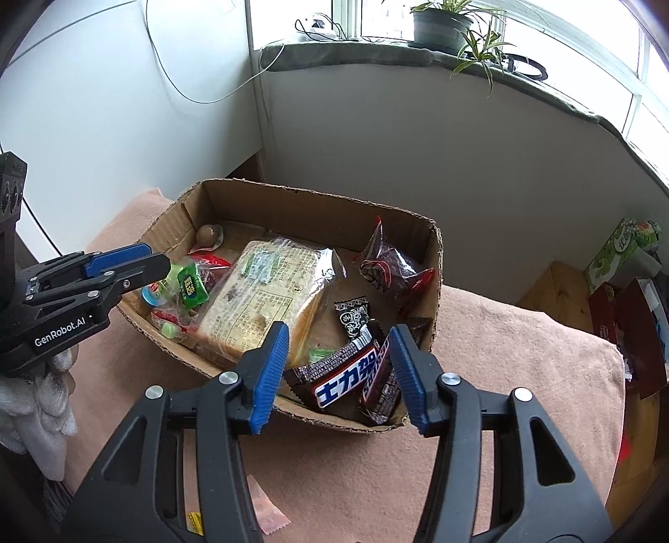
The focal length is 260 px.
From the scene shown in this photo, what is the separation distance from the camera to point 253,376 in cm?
7.8

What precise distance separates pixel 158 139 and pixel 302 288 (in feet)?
1.541

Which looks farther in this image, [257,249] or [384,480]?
[257,249]

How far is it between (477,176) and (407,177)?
183mm

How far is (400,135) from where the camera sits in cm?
54.5

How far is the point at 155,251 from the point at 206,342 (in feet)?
0.411

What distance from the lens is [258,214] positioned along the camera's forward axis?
26.8cm

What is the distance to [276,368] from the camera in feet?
0.307

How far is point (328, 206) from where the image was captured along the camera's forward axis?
0.230 meters

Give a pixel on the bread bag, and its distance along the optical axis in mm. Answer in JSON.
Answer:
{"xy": [268, 301], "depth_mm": 178}

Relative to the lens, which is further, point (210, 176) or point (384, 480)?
point (210, 176)

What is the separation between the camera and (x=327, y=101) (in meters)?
0.542

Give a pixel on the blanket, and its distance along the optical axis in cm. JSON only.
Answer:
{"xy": [502, 355], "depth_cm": 19.0}

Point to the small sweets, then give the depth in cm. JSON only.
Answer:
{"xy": [176, 326], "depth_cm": 19.0}

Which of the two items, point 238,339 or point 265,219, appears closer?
point 238,339

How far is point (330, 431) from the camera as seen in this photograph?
161 mm

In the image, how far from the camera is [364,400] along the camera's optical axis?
146 mm

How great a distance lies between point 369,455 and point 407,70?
0.626 metres

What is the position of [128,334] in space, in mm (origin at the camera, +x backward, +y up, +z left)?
(-201, -75, 221)

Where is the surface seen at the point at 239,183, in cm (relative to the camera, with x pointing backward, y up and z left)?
(-24.3, 8.4, 10.0)

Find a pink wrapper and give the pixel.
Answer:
[268, 516]
